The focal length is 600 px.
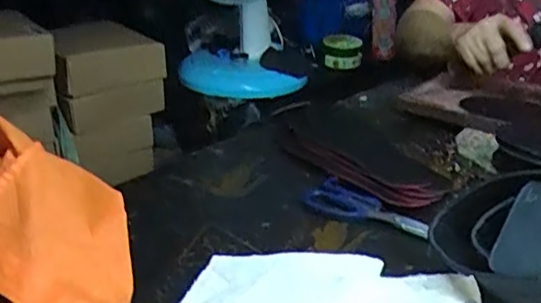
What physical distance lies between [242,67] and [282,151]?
0.559 meters

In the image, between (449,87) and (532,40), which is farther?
(449,87)

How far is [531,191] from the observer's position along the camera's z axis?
51.2cm

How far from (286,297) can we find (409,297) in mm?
111

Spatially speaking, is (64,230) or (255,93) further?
(255,93)

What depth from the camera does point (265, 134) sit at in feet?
2.909

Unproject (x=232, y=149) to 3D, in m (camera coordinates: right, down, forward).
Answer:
(-0.054, -0.003, 0.849)

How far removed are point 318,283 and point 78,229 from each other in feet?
0.757

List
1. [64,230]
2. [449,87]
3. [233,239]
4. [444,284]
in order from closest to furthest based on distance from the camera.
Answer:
[64,230] < [444,284] < [233,239] < [449,87]

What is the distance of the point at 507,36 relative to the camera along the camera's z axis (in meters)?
0.811

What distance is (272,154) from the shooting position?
2.641ft

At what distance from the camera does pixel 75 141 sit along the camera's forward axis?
1183mm

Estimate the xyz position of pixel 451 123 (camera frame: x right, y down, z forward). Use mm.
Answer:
(257, -40, 843)

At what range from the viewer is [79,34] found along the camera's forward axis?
120.0cm

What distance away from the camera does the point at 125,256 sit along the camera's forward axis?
476mm

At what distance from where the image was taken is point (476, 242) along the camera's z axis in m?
0.539

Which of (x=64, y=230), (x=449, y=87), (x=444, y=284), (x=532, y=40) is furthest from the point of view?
(x=449, y=87)

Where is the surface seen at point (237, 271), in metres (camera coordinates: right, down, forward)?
(-0.033, 0.117, 0.581)

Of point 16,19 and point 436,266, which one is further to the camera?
point 16,19

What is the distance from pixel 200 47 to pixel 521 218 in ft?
3.687

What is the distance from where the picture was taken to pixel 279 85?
4.008ft

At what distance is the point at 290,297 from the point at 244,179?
9.49 inches

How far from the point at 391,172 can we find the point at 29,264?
0.484m
